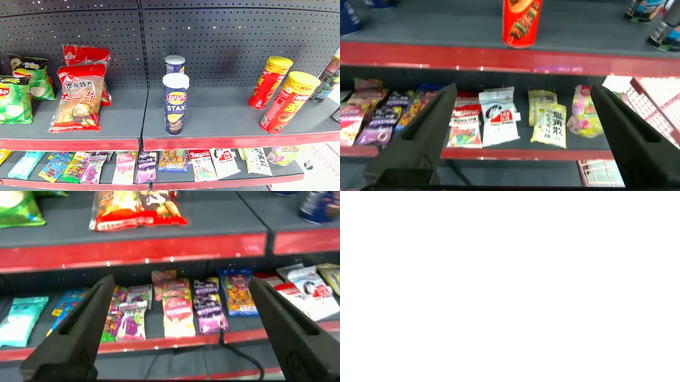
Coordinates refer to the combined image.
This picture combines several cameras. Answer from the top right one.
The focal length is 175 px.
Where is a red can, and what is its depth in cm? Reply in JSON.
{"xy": [520, 21], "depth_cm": 28.8}
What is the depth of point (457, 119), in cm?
65.7
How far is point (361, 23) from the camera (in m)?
0.363
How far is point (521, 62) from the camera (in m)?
0.328
